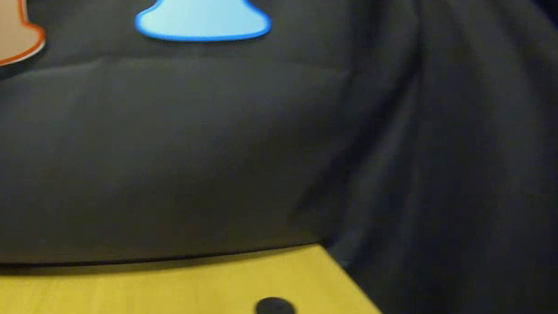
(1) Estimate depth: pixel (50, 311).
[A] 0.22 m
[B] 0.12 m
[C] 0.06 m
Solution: [A]
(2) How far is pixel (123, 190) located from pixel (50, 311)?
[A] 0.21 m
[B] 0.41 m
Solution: [A]
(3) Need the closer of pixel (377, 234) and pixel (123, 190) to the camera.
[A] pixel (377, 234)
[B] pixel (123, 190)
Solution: [B]
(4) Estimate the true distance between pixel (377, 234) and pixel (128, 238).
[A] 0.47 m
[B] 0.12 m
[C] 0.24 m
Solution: [A]
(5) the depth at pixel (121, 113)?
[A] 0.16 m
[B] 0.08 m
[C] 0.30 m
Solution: [C]
